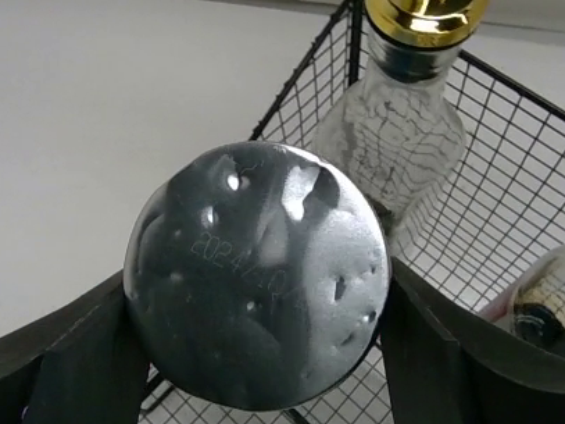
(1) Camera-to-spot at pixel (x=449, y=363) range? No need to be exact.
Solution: Approximately 85 mm.
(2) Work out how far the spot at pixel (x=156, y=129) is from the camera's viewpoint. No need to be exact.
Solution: It's 511 mm away.
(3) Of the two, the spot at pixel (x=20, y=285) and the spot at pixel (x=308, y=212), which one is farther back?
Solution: The more distant is the spot at pixel (x=20, y=285).
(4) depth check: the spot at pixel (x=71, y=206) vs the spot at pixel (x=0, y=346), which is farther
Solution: The spot at pixel (x=71, y=206) is the more distant one.
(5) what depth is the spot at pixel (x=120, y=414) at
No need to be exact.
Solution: I'd estimate 114 mm.
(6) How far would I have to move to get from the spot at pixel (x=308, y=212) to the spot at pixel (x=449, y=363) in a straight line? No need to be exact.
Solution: Around 40 mm.
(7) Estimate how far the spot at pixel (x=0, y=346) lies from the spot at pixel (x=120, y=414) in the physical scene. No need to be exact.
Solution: I get 35 mm.
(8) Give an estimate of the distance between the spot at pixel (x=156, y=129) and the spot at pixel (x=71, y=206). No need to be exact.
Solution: Best guess: 102 mm.
